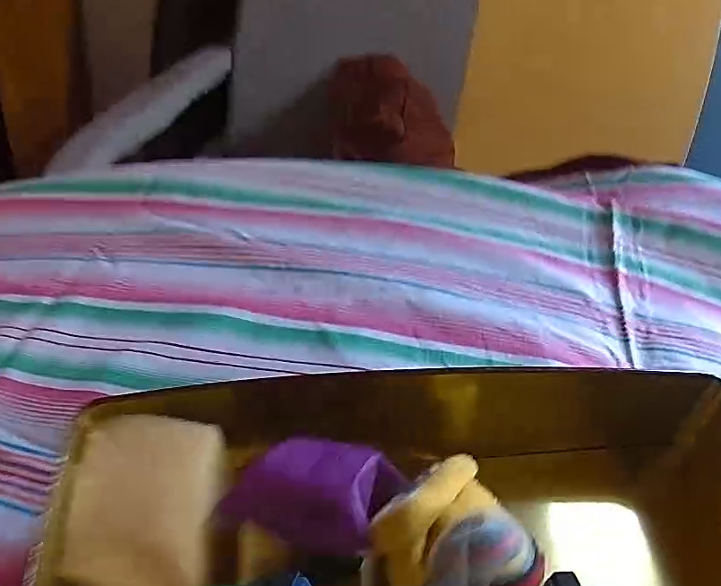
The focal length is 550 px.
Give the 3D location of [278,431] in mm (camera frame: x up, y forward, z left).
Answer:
(-53, 210, 33)

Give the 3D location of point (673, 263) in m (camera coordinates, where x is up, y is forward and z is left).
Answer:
(0.033, 0.366, -0.230)

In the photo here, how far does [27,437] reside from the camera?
23.8 cm

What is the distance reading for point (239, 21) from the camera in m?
0.838

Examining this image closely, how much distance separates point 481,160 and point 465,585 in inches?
32.06

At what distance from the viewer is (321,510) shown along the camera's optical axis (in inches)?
6.39

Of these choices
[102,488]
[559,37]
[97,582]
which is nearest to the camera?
[97,582]

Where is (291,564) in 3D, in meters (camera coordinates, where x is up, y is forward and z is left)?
(-0.088, 0.164, 0.025)

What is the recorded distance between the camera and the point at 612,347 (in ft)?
0.976

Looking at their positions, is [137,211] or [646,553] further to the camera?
[137,211]

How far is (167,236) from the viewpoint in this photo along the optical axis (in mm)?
365

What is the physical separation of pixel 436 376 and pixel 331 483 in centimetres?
6.1

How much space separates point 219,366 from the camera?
0.273 meters

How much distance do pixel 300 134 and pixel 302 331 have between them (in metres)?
0.682

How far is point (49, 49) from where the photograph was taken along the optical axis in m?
0.990

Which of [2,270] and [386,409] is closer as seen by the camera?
[386,409]

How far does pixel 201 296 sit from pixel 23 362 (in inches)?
4.50

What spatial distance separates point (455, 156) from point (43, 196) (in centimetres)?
63.1

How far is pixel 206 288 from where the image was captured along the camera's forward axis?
12.65 inches

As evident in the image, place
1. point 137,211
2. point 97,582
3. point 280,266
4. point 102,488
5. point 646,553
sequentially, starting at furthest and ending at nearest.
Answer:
1. point 137,211
2. point 280,266
3. point 646,553
4. point 102,488
5. point 97,582

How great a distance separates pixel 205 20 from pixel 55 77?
1.395 ft

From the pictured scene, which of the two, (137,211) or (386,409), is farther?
(137,211)

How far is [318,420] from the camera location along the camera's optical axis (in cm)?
21.1
